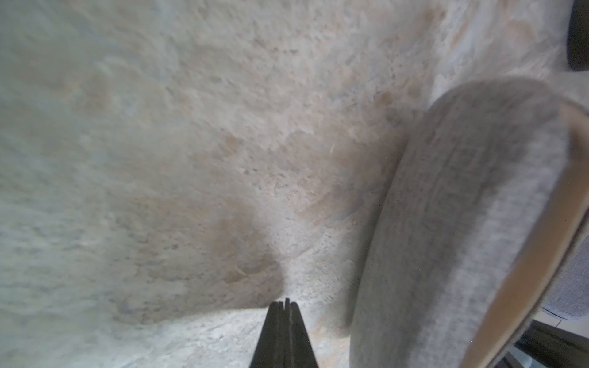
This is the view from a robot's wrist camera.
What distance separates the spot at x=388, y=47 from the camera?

7.5 cm

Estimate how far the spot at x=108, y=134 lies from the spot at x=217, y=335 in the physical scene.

8.3 cm

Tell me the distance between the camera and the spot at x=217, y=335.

9.0 cm

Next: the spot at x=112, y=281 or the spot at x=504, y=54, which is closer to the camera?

the spot at x=112, y=281

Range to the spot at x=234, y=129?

6.3 cm

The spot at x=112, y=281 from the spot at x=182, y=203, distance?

3.2 cm

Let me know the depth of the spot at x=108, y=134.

5.1 cm

